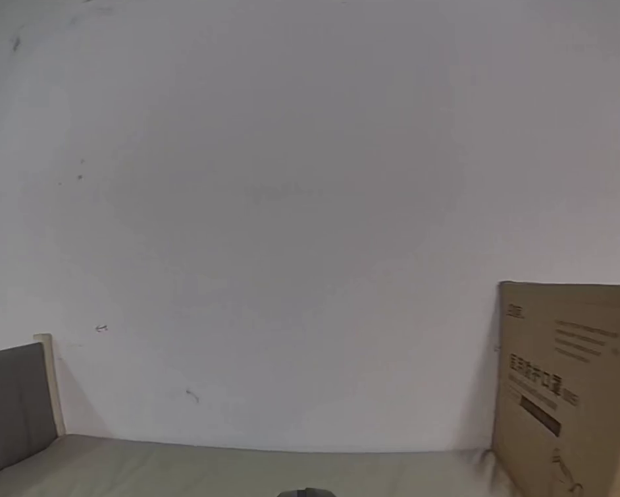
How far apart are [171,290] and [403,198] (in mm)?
741

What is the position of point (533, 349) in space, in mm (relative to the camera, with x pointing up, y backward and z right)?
(-206, -742, 518)

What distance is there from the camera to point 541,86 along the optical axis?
3.363ft

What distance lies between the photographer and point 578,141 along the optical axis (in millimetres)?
992

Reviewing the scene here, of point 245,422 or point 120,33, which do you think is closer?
point 245,422

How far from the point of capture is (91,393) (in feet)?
3.615

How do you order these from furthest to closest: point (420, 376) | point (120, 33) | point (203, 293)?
point (120, 33) > point (203, 293) > point (420, 376)

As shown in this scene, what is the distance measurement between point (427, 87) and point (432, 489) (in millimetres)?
1120

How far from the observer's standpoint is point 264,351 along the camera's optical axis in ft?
3.441

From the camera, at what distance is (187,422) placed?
1051 millimetres

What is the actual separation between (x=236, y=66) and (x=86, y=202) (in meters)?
0.682

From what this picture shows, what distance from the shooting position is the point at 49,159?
1222 mm

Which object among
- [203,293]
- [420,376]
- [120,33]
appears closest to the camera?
[420,376]

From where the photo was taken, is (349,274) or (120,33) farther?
(120,33)

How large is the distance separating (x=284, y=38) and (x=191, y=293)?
2.898 ft

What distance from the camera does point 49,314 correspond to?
1155mm

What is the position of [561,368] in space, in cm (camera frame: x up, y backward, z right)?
(-20.7, -60.2, 49.9)

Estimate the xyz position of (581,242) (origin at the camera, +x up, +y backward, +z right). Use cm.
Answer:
(6.4, -95.4, 81.7)

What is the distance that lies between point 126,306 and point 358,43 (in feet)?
3.689

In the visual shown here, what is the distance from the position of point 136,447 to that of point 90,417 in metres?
0.265

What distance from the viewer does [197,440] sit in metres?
1.041

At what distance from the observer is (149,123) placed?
1.173 metres

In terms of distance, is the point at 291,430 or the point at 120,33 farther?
the point at 120,33
